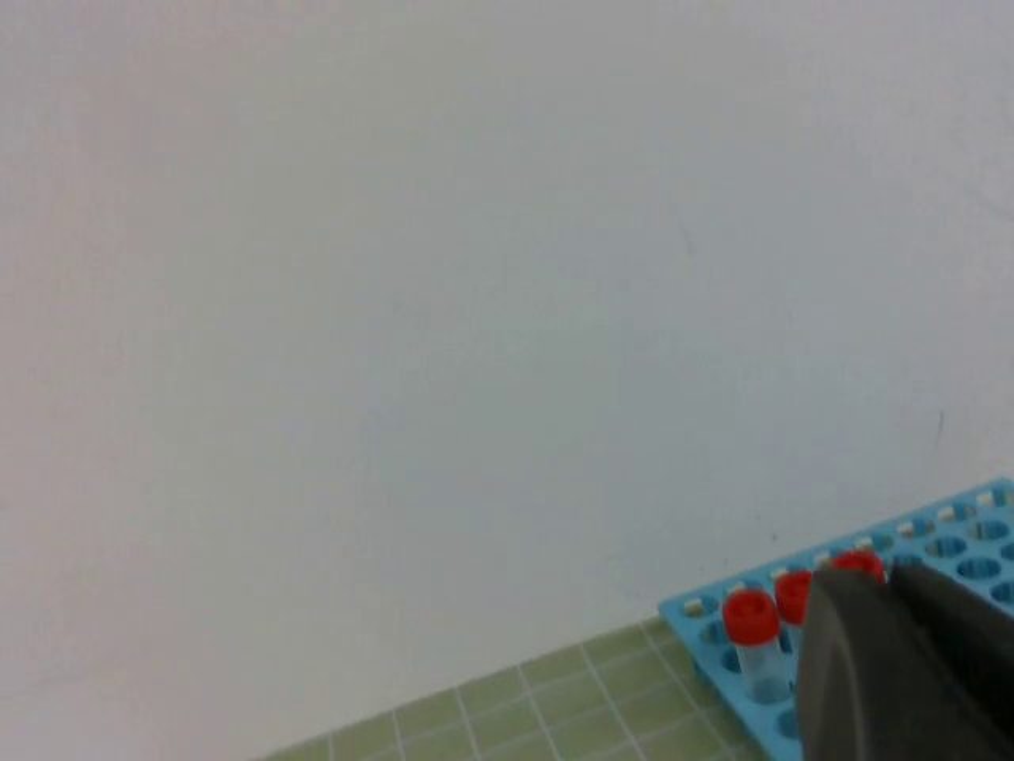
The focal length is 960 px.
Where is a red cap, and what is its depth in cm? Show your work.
Location: (748, 611)
Edges: (743, 590), (757, 644)
Apparent size = √((757 - 743)² + (644 - 590)²) = 56 px
Physical size ≈ 3.2 cm
Distance from the camera = focal length × physical size / apparent size = 960 × 3.2 / 56 = 54.9 cm
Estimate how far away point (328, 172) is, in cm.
61.8
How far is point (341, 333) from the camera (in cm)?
65.1
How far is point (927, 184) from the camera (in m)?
0.710
